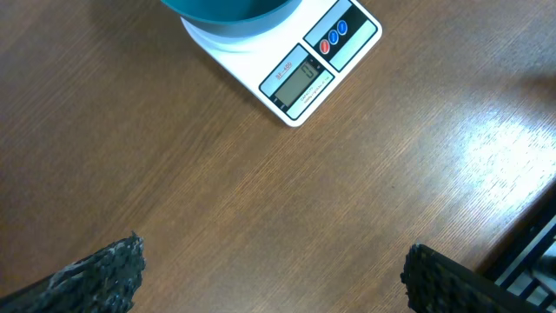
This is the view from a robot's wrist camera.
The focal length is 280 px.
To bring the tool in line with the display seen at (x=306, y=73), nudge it right.
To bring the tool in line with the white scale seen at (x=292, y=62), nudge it right.
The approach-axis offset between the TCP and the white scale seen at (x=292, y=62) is 25.2 cm.
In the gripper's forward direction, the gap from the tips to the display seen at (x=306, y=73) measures 24.8 cm.
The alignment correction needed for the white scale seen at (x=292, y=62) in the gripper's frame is 1.5 cm to the right and 2.9 cm up.
